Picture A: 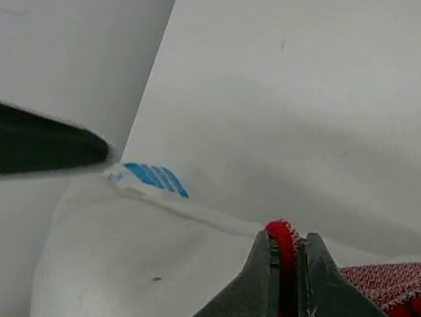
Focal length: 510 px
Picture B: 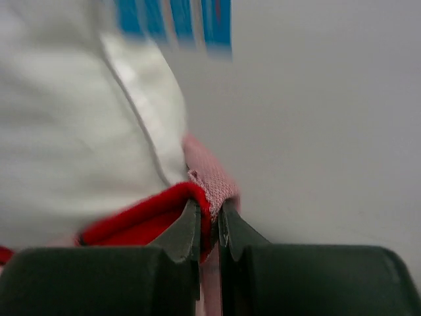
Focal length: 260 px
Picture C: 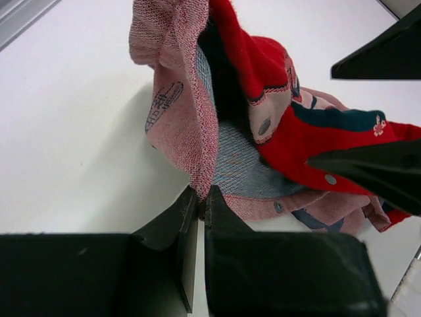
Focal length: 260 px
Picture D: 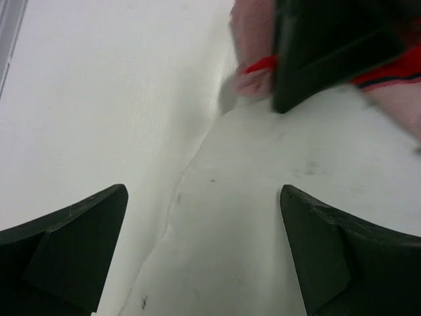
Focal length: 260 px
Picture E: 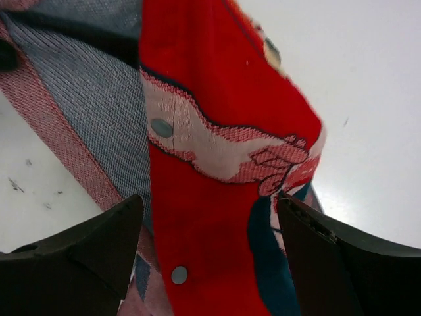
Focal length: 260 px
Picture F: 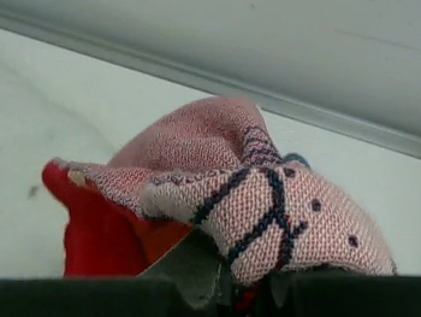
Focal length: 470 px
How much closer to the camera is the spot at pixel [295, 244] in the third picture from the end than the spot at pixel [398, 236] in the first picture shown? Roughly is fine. 25 cm
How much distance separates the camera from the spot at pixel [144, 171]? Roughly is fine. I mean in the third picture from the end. 33 cm
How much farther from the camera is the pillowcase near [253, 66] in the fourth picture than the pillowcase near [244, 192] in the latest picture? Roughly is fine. 7 cm
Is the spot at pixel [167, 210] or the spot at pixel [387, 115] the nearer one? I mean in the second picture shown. The spot at pixel [167, 210]
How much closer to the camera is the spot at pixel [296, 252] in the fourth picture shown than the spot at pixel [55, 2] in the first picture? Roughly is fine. 59 cm
